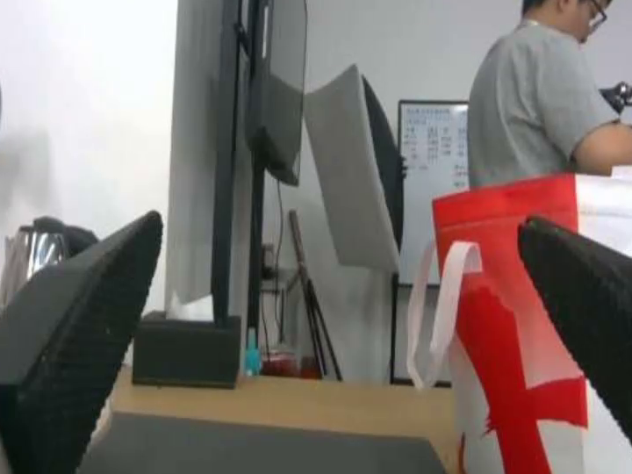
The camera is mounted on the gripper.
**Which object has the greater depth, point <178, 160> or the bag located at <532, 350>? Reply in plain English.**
In terms of distance to the camera, between point <178, 160> and the bag located at <532, 350> the larger belongs to point <178, 160>.

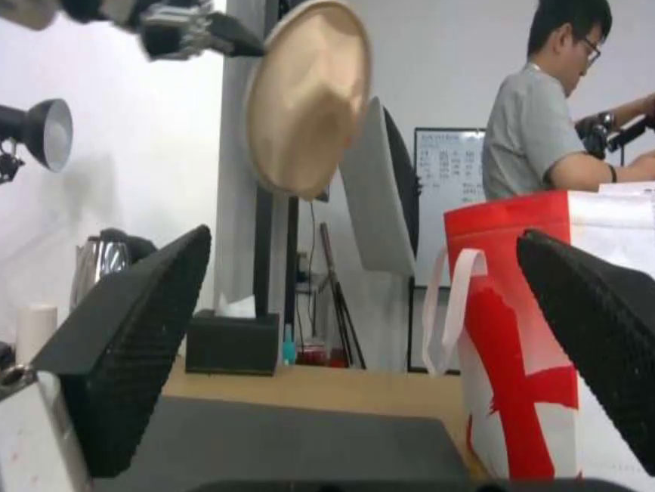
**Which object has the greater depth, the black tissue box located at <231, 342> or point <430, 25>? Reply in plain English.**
In terms of distance to the camera, between the black tissue box located at <231, 342> and point <430, 25> the larger belongs to point <430, 25>.

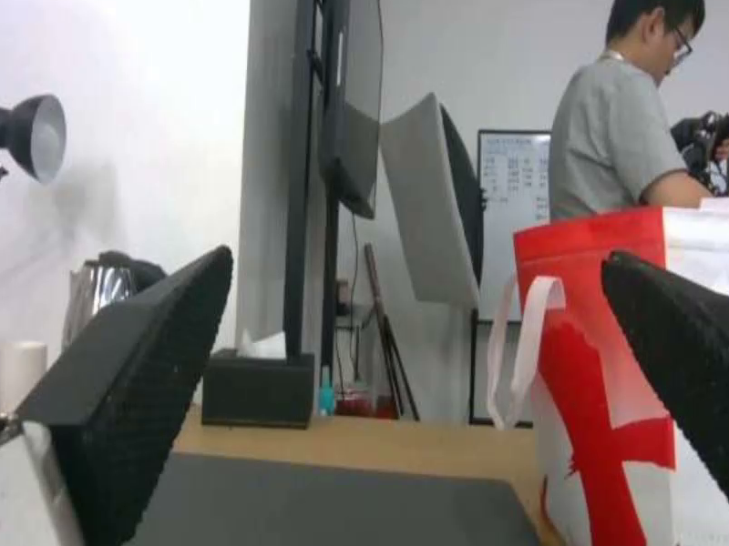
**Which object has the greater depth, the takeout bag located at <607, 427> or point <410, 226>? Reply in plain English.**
In terms of distance to the camera, between the takeout bag located at <607, 427> and point <410, 226> the larger belongs to point <410, 226>.

